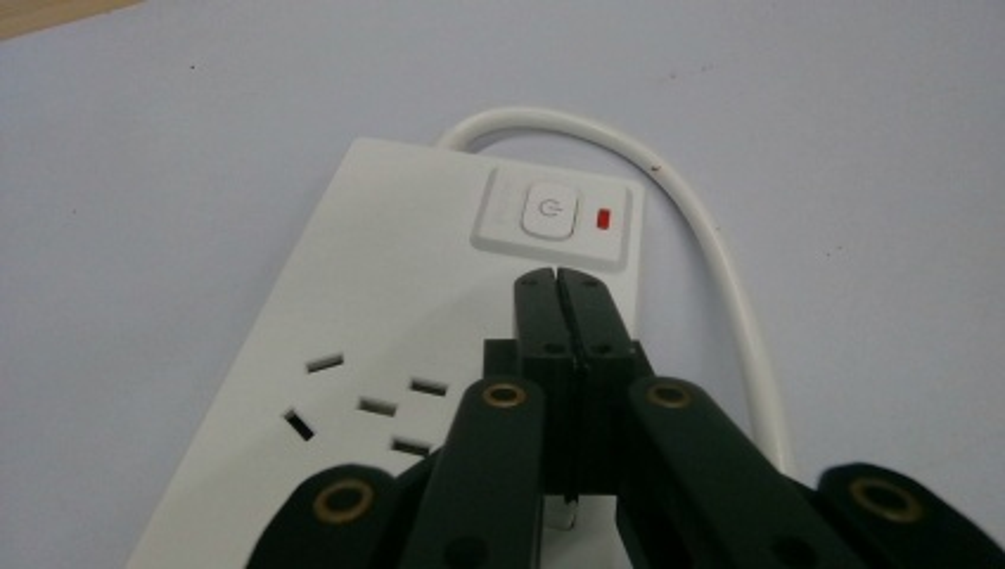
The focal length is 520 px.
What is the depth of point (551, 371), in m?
0.08
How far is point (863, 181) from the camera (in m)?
0.18
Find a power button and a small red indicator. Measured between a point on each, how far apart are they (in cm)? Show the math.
Power button: pixel (553, 200), depth ≈ 13.5 cm
Small red indicator: pixel (600, 212), depth ≈ 13.4 cm
Offset across the image ≈ 1.3 cm
Depth offset = 13.5 - 13.4 = 0.1 cm
Total distance = sqrt(offset across the image^2 + depth offset^2) = sqrt(1.3^2 + 0.1^2) = 1.3 cm
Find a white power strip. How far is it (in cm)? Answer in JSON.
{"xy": [437, 221], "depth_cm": 13.3}
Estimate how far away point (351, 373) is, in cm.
11.0
